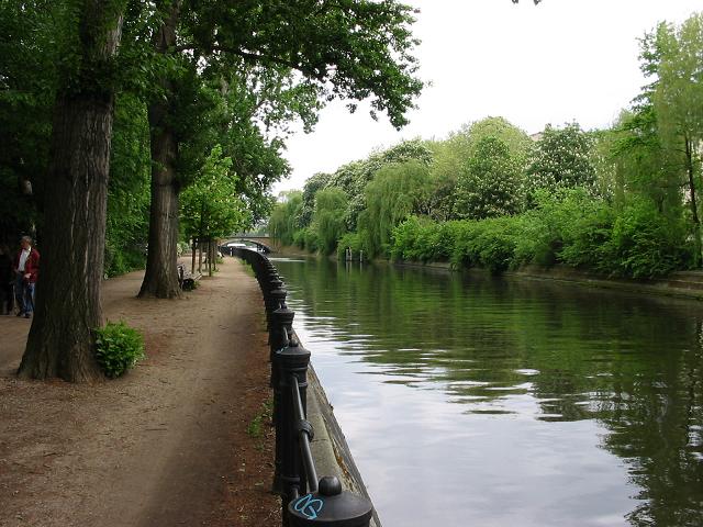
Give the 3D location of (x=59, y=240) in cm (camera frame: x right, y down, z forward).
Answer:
(-342, -26, 838)

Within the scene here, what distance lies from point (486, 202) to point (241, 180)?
25716 mm

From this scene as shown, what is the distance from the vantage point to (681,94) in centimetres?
2833

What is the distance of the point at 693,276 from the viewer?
93.2 feet

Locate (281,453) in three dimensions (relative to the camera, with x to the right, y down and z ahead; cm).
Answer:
(-44, 120, 449)

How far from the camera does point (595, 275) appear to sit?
1426 inches

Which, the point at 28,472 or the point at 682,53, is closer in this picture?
the point at 28,472

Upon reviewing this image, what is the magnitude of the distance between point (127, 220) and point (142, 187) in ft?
19.6

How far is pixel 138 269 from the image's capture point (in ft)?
129

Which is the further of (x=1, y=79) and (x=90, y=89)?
(x=1, y=79)

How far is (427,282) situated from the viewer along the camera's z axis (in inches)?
1486

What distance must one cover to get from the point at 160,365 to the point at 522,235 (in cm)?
3585

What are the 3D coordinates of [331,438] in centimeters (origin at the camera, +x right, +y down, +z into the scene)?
(-17, 150, 613)

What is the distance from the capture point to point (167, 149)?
19078 millimetres

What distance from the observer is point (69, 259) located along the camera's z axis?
840 cm

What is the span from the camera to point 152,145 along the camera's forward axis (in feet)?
63.4

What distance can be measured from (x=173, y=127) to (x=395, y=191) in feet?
148

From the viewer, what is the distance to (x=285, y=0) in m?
14.6

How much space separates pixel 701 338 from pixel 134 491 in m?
14.0

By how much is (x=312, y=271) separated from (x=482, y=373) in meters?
38.6

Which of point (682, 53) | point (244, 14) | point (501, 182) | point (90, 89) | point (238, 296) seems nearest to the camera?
point (90, 89)

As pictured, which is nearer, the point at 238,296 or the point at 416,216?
the point at 238,296

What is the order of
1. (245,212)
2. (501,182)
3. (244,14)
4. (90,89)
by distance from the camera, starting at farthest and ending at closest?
(501,182) → (245,212) → (244,14) → (90,89)
